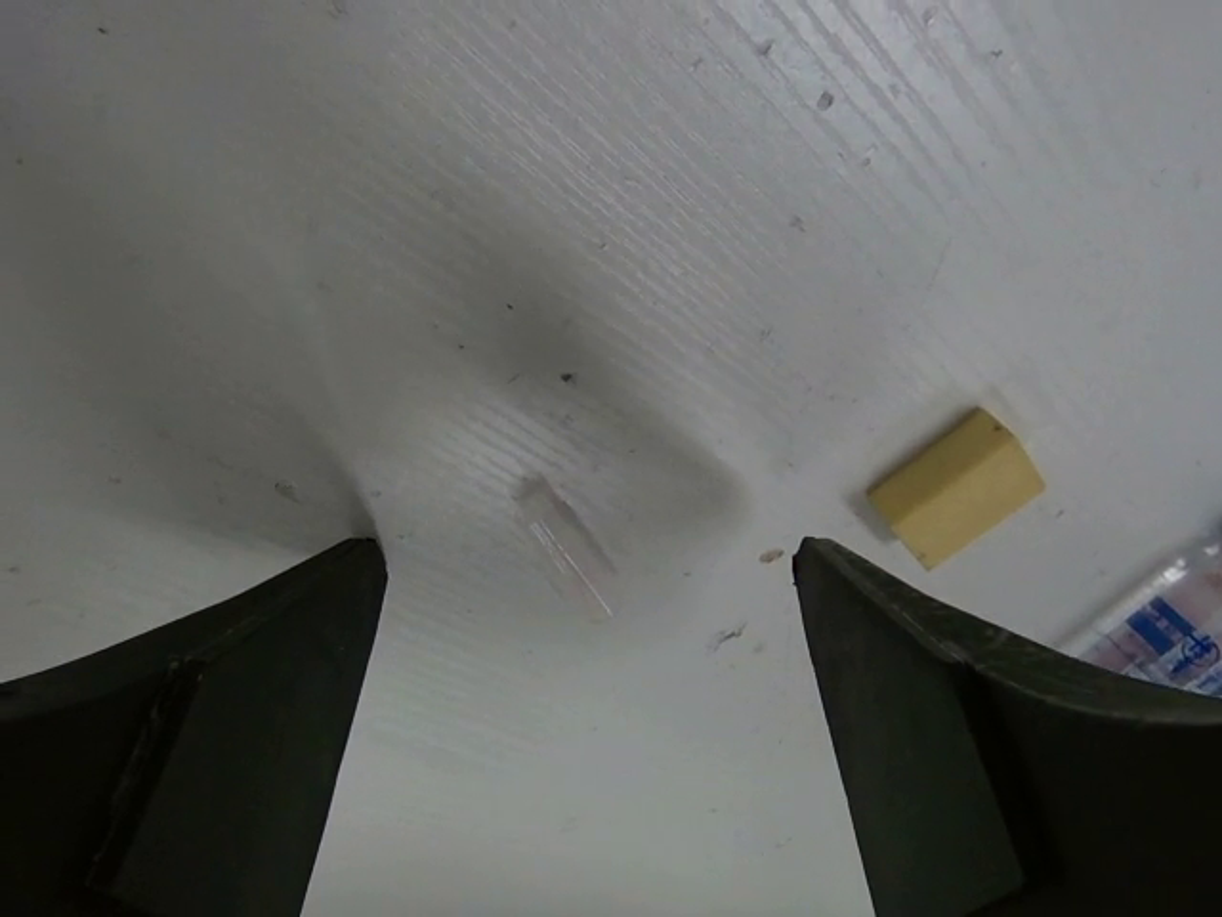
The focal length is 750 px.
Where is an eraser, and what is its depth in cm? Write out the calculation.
Location: (955, 486)
Opposite edges: (893, 535), (1018, 441)
Size in pixels = sqrt((1018 - 893)**2 + (535 - 441)**2) = 156 px
True size ~ 3.2 cm
Depth = focal length * true size / size in pixels = 750 * 3.2 / 156 = 15.4 cm
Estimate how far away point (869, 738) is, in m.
0.107
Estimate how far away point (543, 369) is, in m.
0.136
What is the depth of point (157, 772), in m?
0.077
